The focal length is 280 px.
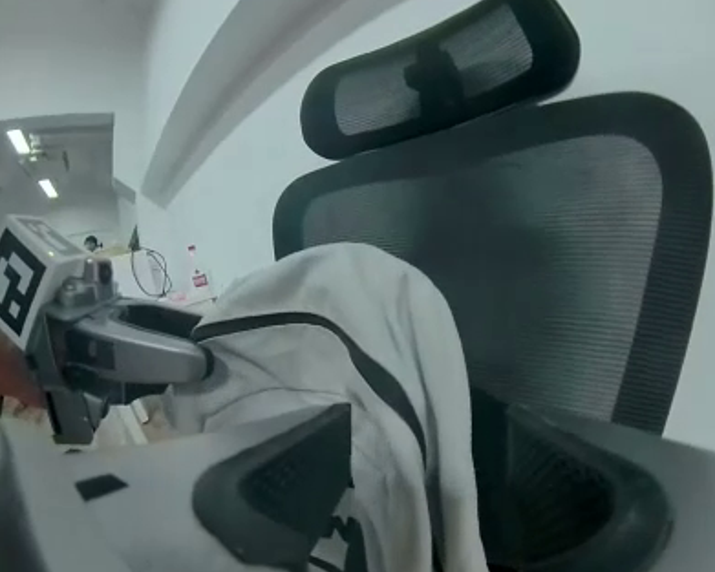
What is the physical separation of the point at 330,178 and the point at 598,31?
1.296 feet

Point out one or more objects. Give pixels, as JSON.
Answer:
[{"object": "bag", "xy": [375, 413]}]

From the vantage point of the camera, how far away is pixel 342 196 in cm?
36.9

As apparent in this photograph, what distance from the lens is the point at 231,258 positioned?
99.6 centimetres

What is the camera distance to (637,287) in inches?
5.88

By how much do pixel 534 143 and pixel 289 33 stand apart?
2.282 ft

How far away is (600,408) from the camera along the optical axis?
0.566ft

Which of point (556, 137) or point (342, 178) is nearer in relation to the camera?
point (556, 137)

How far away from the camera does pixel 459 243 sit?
0.266 m

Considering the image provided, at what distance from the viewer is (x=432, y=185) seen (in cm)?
28.1

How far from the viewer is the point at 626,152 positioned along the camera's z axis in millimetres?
140

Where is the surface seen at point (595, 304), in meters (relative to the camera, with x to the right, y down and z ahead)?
(0.197, 0.020, 0.177)

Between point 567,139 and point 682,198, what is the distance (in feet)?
0.369

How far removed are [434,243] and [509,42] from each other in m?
0.233

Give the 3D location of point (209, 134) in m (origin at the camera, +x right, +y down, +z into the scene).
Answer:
(-0.613, -0.574, 0.986)

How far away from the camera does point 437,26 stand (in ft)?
0.838

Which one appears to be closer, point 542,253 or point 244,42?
point 542,253

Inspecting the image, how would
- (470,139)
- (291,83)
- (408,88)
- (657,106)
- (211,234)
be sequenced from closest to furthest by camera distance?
1. (657,106)
2. (470,139)
3. (408,88)
4. (291,83)
5. (211,234)
